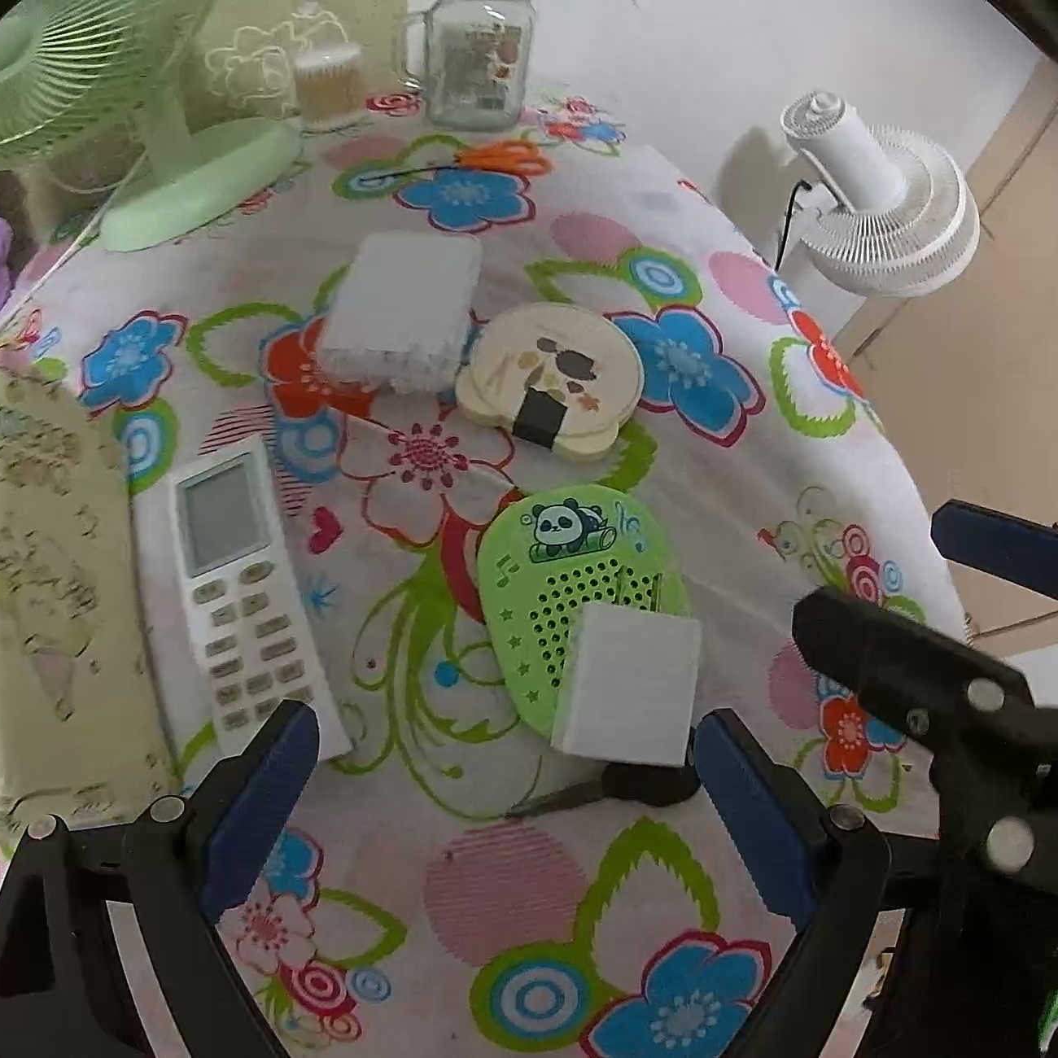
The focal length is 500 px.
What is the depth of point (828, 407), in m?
0.218
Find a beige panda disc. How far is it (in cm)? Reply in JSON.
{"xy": [557, 375], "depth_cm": 19.5}
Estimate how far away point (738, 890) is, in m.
0.152
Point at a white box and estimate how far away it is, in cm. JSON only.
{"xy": [408, 308], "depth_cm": 17.8}
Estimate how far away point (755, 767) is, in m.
0.083
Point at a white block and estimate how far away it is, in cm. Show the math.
Location: (627, 692)
Endpoints: (615, 762), (642, 610)
Size in the image = sqrt((642 - 615)**2 + (762 - 610)**2) = 154 px
Physical size ~ 4.6 cm
Distance from the camera = focal length * physical size / size in the image = 500 * 4.6 / 154 = 14.9 cm
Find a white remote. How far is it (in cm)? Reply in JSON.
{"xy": [236, 588], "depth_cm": 15.3}
